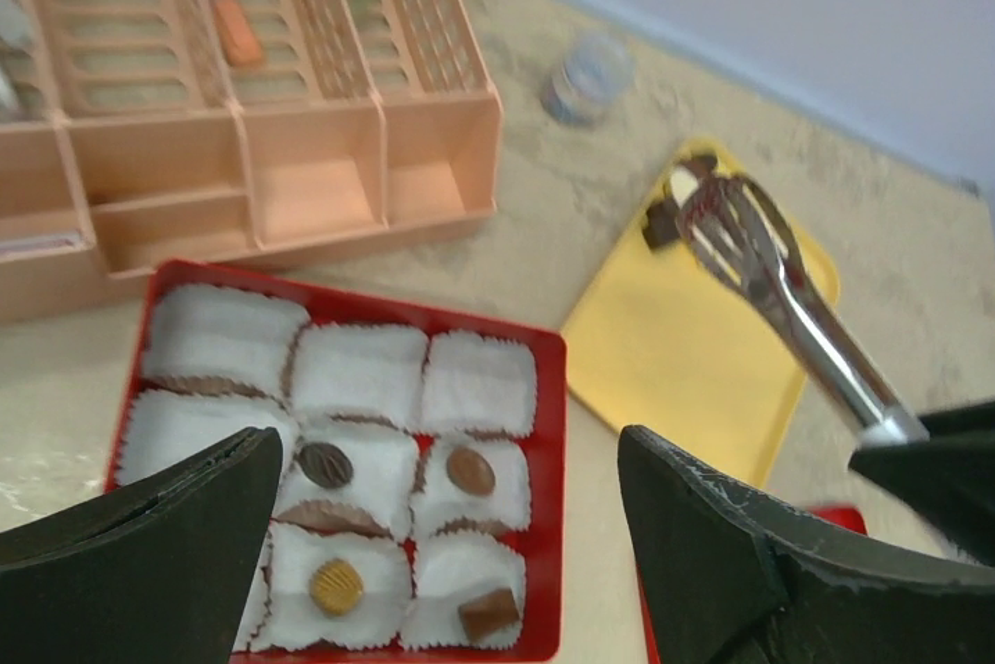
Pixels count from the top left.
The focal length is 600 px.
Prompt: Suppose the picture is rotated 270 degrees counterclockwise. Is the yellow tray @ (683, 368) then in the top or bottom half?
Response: bottom

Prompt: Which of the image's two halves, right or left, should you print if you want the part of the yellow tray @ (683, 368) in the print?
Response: right

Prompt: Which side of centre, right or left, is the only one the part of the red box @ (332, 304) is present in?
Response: left

